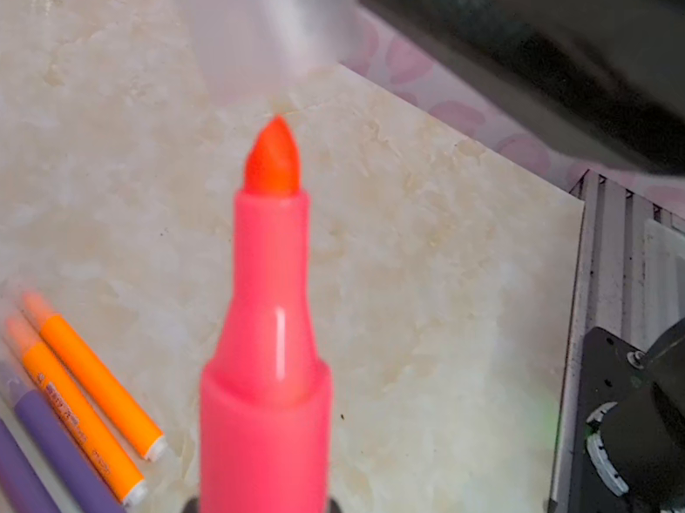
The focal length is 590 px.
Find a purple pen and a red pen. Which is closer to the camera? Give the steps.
Purple pen: at (3, 456), depth ≈ 29.3 cm
Red pen: at (265, 391), depth ≈ 6.0 cm
Compare the depths: 6.0 < 29.3
Answer: red pen
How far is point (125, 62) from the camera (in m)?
0.54
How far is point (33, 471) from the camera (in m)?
0.30
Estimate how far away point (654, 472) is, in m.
0.34
